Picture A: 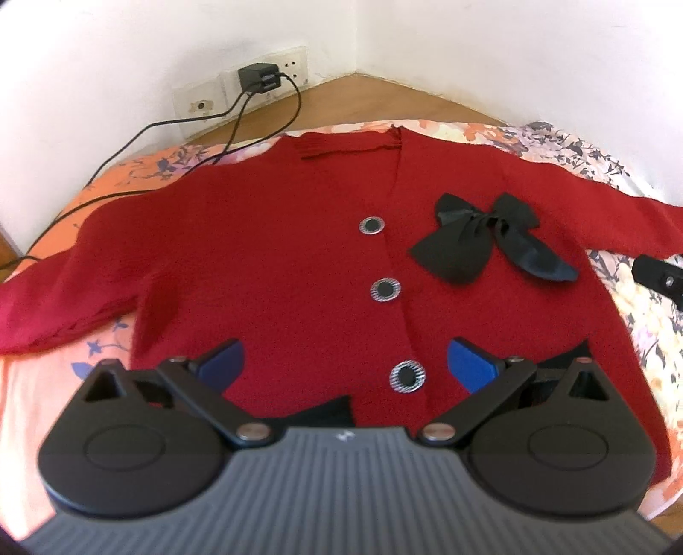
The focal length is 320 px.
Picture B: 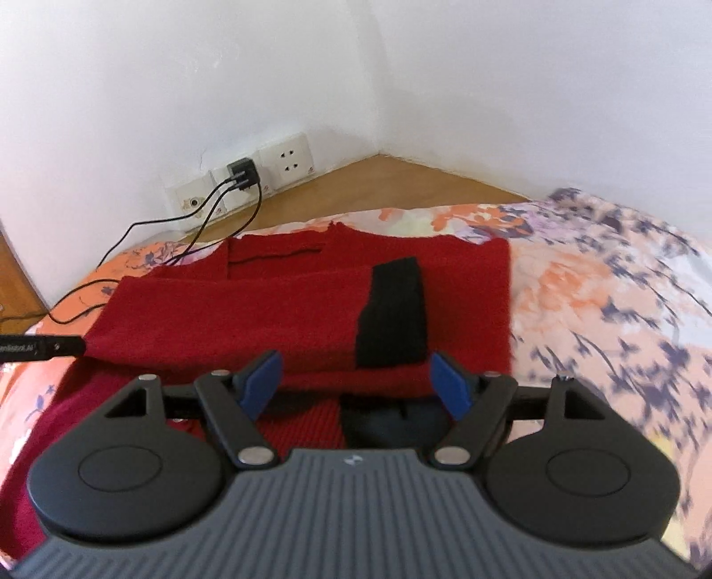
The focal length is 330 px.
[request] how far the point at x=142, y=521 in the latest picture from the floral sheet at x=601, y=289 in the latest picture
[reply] roughly 0.315 meters
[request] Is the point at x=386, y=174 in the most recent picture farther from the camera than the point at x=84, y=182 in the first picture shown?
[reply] yes
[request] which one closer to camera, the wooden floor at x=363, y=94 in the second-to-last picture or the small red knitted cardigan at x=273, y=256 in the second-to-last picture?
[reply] the small red knitted cardigan
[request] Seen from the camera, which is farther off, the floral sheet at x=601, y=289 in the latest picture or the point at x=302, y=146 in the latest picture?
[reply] the point at x=302, y=146 in the latest picture
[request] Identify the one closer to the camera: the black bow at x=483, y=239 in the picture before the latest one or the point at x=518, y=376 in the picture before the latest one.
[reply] the point at x=518, y=376 in the picture before the latest one
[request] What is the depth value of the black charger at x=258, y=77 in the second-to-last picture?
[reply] roughly 0.419 meters
